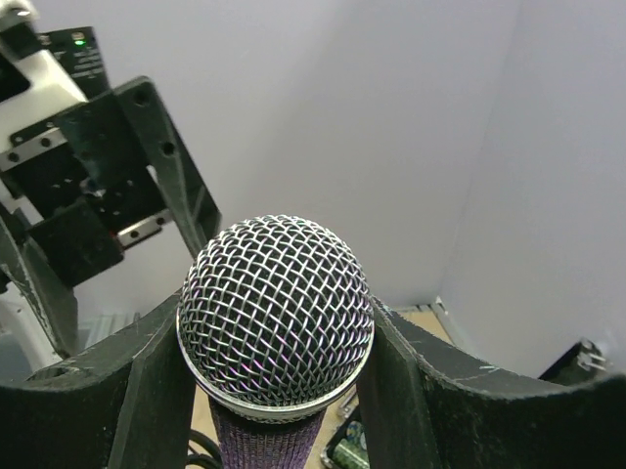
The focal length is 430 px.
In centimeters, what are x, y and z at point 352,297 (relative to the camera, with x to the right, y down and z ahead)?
(0.9, 1.5, 10.1)

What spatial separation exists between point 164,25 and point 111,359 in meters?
0.71

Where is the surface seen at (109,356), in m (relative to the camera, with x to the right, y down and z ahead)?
(-0.041, 0.024, 0.081)

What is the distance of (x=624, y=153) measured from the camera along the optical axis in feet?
1.96

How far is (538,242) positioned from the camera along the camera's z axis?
757mm

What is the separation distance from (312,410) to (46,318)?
178mm

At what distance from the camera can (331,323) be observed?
3.71 inches

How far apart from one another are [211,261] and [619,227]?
2.219ft

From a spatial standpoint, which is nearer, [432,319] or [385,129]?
[385,129]

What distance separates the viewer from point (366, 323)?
10.3cm

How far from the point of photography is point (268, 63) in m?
0.73

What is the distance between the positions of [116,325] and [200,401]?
286 mm

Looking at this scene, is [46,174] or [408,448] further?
[46,174]

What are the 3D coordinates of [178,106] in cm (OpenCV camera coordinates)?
(-23.7, -22.4, 73.1)

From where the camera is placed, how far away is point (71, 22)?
24.81 inches

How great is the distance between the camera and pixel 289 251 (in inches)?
3.87

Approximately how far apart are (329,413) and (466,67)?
0.68 m

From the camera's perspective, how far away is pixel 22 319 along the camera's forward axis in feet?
1.79

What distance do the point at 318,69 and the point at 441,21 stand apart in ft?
0.74

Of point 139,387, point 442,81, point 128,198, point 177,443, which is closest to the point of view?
point 139,387

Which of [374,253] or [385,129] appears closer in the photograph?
[385,129]

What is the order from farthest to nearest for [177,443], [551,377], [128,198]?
[551,377]
[128,198]
[177,443]

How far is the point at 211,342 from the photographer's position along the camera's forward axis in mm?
93
